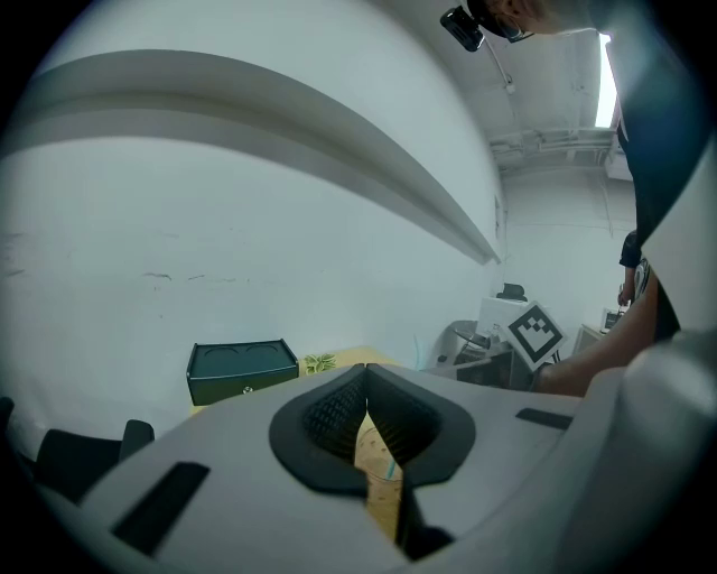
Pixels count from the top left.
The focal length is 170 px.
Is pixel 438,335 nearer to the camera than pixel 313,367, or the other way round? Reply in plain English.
Measured from the camera, the closer of pixel 313,367 and pixel 438,335 is pixel 313,367.
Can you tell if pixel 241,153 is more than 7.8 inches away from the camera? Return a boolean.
true
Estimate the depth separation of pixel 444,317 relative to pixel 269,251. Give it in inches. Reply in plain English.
Measured from the camera, pixel 444,317 sits behind pixel 269,251 by 31.2 inches.
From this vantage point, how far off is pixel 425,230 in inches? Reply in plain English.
The range from the camera to pixel 425,230 is 35.2 inches.
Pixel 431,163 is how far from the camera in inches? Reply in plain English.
Pixel 431,163 appears at a camera distance of 23.9 inches.
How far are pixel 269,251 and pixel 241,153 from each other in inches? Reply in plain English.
The real-world distance between pixel 269,251 and pixel 241,153 is approximately 11.3 inches.
